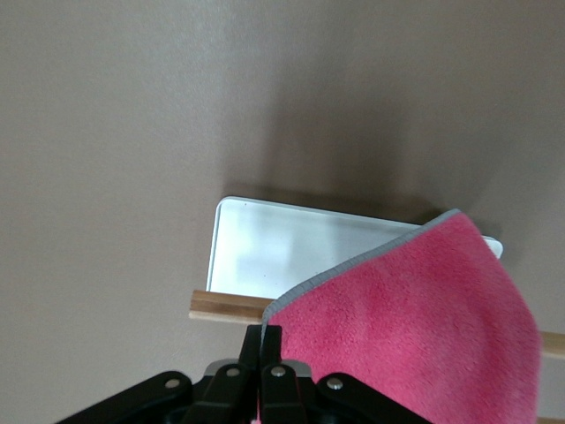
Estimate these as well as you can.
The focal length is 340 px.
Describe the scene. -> A bright pink cloth with a grey edge hangs over light wooden bars in front of a flat white object with rounded corners. The background is a plain beige-grey surface with a soft shadow on it. A black gripper reaches in from the bottom.
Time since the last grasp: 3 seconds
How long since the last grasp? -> 3 seconds
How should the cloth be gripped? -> Pinch a fold or edge gently
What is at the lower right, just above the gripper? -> A pink cloth with grey trim
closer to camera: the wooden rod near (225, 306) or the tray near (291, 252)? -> The wooden rod.
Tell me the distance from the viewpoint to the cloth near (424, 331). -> Roughly 18.2cm from the viewpoint.
